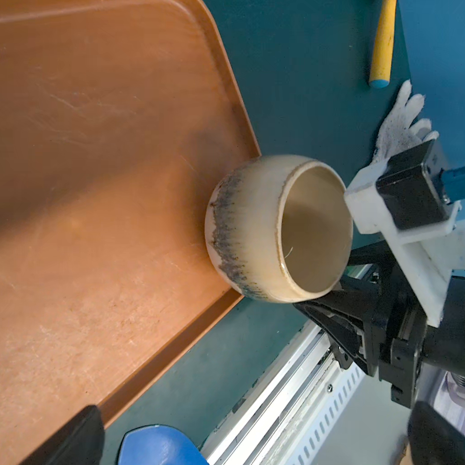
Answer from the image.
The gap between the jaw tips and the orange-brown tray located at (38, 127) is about 0.179 metres.
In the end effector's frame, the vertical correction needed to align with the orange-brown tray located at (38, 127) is 0.063 metres up.
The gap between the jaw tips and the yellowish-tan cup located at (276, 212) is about 0.104 metres.
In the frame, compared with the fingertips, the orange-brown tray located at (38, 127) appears higher.
